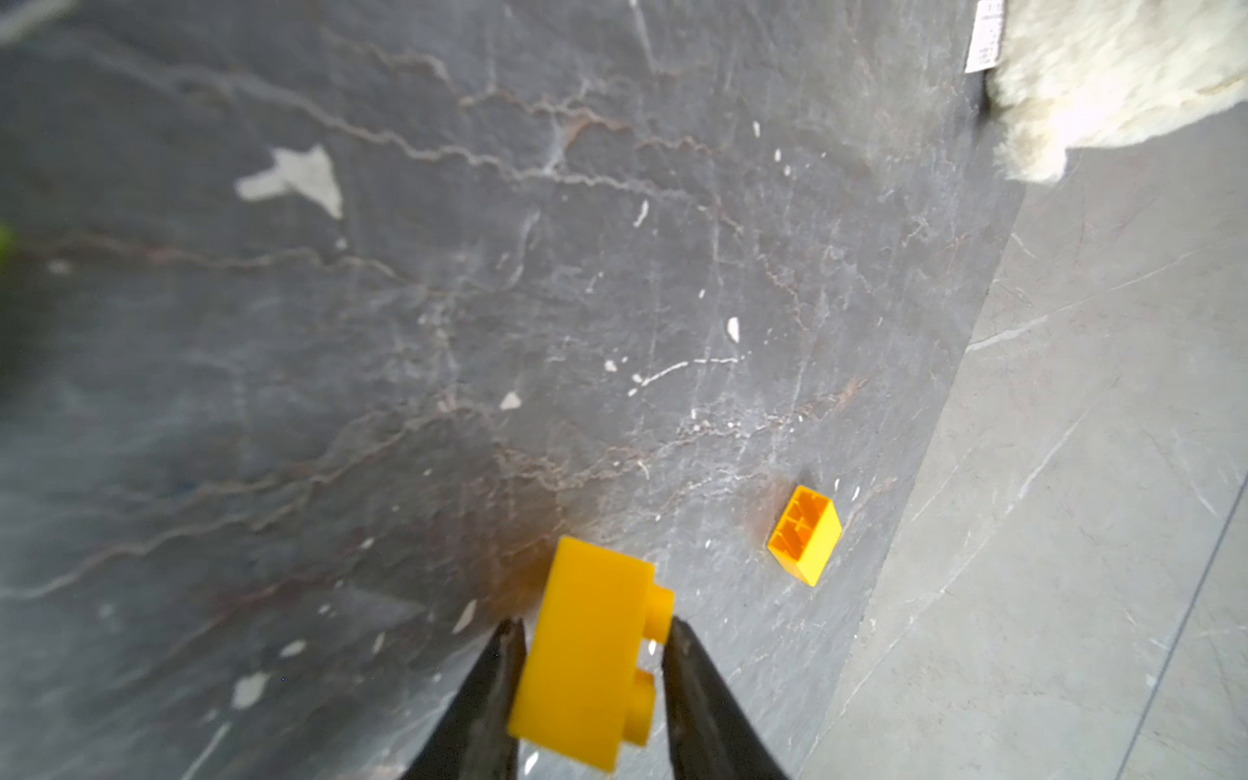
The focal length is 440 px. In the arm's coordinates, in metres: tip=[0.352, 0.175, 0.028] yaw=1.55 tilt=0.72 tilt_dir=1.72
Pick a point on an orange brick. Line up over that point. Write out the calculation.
Orange brick: at (590, 649)
Where the gripper would land: (603, 639)
Error right in the image ≈ -0.008 m
Error up in the image ≈ 0.011 m, after correcting for the viewing angle (in raw pixels, the point is below the landing spot)
Image right, in the arm's axes = (cos(yaw), sin(yaw)) = (cos(1.55), sin(1.55)) = (0.021, 1.000)
Image up, in the arm's axes = (-sin(yaw), cos(yaw)) = (-1.000, 0.021)
Move = error right * image right + error up * image up = -0.008 * (0.021, 1.000) + 0.011 * (-1.000, 0.021) = (-0.011, -0.008) m
New position = tip + move = (0.352, 0.175) + (-0.011, -0.008) = (0.341, 0.167) m
Length of the move = sqrt((-0.011)^2 + (-0.008)^2) = 0.014 m
Lined up before the move (within 0.02 m)? 0.014 < 0.02, so yes
